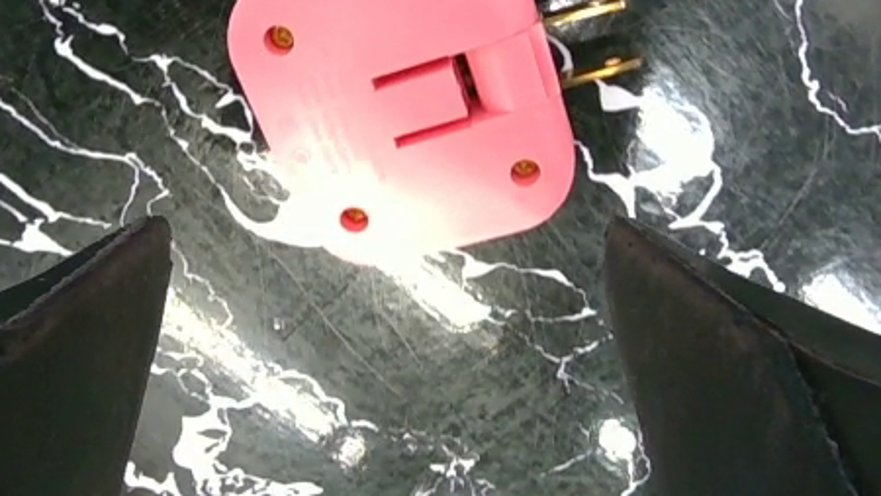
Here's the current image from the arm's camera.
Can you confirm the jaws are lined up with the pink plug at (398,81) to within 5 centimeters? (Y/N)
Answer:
Y.
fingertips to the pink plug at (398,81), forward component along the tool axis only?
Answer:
2.0 centimeters.
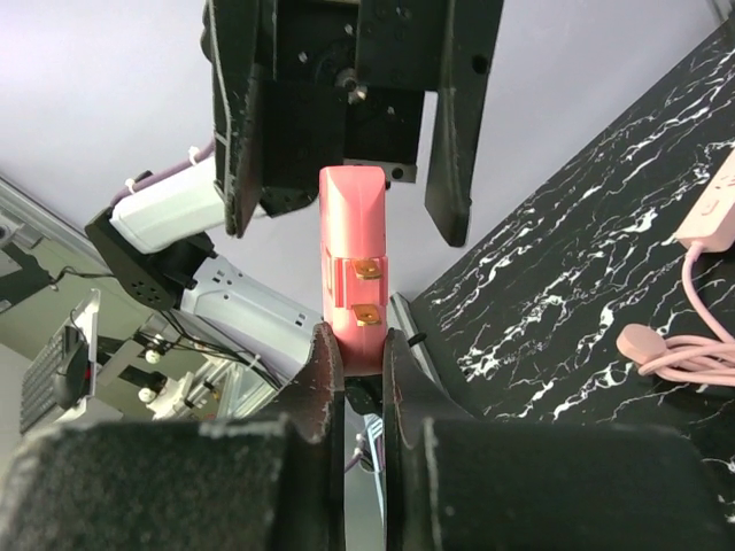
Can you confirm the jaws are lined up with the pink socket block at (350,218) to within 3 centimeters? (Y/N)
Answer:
N.
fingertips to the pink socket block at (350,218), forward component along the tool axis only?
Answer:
1.0 centimeters.
